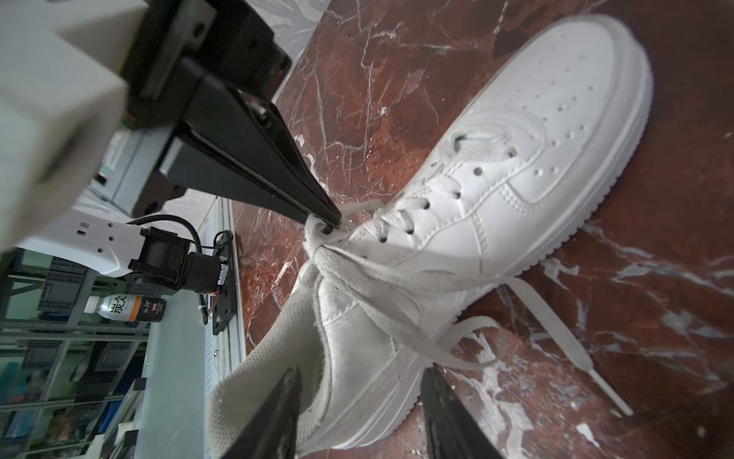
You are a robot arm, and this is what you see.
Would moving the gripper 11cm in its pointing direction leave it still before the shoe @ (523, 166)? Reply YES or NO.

NO

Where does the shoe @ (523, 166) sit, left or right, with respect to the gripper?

right

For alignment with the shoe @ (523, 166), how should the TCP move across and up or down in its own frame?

right 7.2cm, up 6.1cm

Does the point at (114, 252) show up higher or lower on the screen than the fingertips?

higher

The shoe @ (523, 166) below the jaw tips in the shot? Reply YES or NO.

NO

